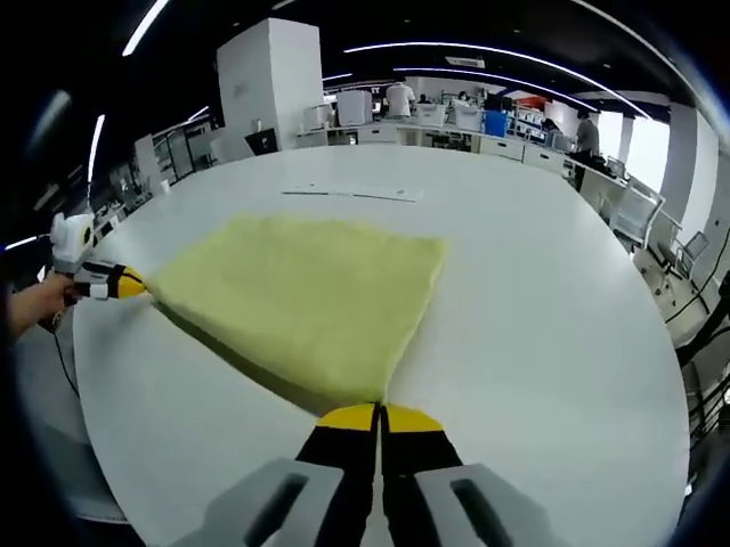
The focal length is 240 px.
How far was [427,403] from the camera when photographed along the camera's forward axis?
0.142 m

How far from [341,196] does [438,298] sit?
296mm

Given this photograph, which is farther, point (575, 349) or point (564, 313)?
point (564, 313)

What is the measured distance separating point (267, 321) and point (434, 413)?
13.9cm

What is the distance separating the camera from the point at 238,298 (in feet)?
0.654

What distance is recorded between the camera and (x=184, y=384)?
5.79 inches

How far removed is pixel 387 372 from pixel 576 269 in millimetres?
287

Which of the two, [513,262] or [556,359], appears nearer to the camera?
[556,359]

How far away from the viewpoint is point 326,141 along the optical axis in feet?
8.675

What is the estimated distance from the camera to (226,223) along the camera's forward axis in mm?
362

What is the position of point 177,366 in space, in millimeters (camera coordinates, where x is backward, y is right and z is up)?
(-160, -187, -69)

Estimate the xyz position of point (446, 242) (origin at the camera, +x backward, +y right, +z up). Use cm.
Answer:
(-27.7, 8.5, 6.1)

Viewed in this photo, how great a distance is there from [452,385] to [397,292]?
0.297 ft

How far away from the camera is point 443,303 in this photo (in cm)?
20.7

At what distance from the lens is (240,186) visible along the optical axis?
1.945 feet

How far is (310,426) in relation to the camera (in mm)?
132

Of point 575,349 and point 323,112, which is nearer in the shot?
point 575,349
